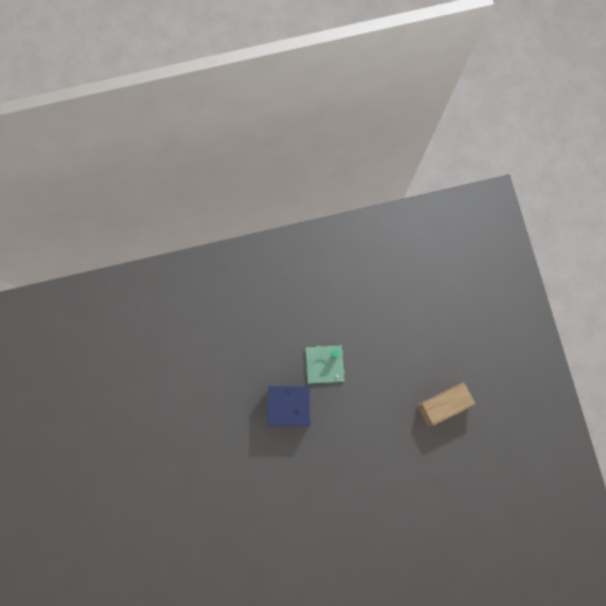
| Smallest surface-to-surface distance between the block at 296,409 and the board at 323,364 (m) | 0.007 |
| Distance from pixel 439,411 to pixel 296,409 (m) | 0.228 |
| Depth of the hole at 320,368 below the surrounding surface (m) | 0.005 |
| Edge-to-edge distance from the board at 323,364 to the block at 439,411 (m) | 0.127 |
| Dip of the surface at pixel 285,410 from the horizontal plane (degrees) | 0 |
